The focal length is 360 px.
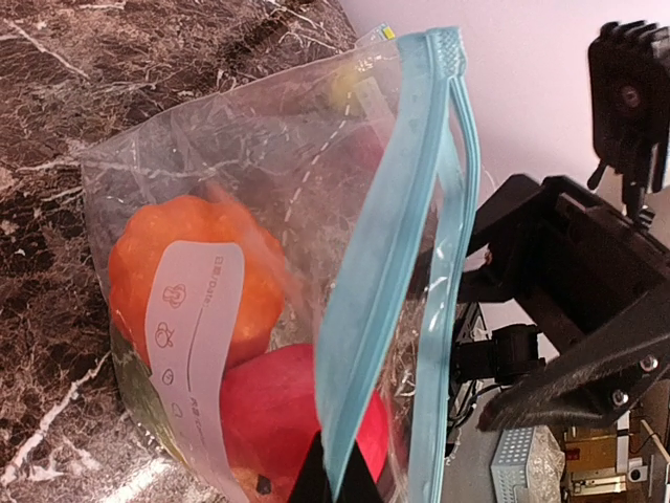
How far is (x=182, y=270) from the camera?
11.5 cm

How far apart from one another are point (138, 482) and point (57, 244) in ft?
0.488

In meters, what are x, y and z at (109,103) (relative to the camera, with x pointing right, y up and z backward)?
(-0.153, 0.106, -0.208)

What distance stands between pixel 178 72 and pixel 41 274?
19.7 centimetres

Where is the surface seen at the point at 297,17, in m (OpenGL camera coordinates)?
(-0.040, 0.334, -0.435)

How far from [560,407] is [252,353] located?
4.31 inches

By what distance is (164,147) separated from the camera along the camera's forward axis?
0.768ft

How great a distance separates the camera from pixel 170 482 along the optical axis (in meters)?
0.180

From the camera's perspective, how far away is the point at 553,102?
20.04 inches

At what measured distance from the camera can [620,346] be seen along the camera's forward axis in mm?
80

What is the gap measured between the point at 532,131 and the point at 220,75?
0.534 meters

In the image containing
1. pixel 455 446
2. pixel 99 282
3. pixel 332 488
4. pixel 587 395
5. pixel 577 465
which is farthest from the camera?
pixel 577 465

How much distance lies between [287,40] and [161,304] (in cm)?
40.5

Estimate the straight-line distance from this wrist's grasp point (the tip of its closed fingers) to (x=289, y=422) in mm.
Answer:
15

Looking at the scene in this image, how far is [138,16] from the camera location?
0.234 m

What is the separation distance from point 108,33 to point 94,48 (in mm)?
23

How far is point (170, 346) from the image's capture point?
4.35 inches

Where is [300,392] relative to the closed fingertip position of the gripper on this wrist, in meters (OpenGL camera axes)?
(-0.010, 0.011, -0.013)

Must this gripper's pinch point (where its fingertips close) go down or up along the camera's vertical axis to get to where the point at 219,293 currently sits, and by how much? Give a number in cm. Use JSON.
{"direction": "up", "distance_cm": 4.1}

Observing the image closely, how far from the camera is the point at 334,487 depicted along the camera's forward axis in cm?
6.5

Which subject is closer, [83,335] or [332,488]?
[332,488]

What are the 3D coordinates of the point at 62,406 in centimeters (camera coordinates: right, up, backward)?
(-14.4, -8.3, -14.7)

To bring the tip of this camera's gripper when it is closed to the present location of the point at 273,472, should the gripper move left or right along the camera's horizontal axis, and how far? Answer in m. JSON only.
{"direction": "left", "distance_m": 0.019}

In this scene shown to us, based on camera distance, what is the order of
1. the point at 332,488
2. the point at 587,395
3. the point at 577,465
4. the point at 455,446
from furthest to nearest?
the point at 577,465 → the point at 455,446 → the point at 587,395 → the point at 332,488

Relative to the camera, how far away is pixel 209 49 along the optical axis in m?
0.294

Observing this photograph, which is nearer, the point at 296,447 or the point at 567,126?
the point at 296,447

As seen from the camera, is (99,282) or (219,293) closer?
(219,293)
